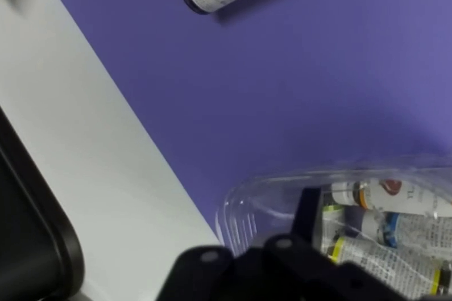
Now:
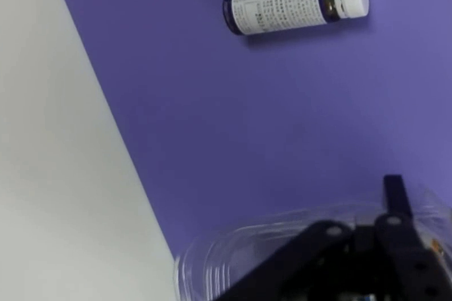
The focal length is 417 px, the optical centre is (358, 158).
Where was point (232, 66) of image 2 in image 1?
[212, 45]
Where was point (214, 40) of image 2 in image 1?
[191, 24]
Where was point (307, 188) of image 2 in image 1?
[302, 147]
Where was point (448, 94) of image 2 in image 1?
[408, 22]
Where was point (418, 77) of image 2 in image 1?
[375, 12]
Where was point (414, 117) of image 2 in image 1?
[380, 54]
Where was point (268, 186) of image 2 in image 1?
[268, 152]
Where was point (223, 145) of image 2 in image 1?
[223, 121]
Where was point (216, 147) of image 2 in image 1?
[219, 125]
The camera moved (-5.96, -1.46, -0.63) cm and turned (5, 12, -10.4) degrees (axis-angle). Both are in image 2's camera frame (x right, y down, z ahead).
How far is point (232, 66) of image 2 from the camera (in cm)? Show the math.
Same point in image 1: (212, 45)
Lens distortion: small
Without the rotation = (212, 45) rotated by (-5, -12, 10.4) degrees = (132, 40)
Parallax in x = 132 − 232 = -100 px
Pixels from centre = 132 − 358 = -226 px
Depth = (focal length × move right − pixels from centre × move ahead) / parallax = (417 × (-5.96) − (-226) × (-0.63)) / (-100) = (-2485.32 − 142.38) / (-100) = -2627.7 / (-100) = 26.3 cm
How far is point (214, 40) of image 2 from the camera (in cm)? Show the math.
Same point in image 1: (191, 24)
Lens distortion: small
Without the rotation = (191, 24) rotated by (-5, -12, 10.4) degrees = (113, 13)
Parallax in x = 113 − 214 = -101 px
Pixels from centre = 113 − 358 = -245 px
Depth = (focal length × move right − pixels from centre × move ahead) / parallax = (417 × (-5.96) − (-245) × (-0.63)) / (-101) = (-2485.32 − 154.35) / (-101) = -2639.67 / (-101) = 26.1 cm
